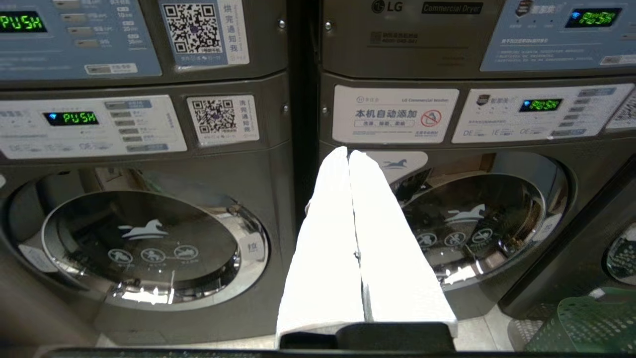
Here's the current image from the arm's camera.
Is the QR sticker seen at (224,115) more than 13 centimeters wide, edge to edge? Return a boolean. False
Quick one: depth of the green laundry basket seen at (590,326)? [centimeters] 110.3
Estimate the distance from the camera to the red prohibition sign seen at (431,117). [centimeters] 53.3
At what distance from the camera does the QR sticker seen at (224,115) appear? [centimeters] 50.8
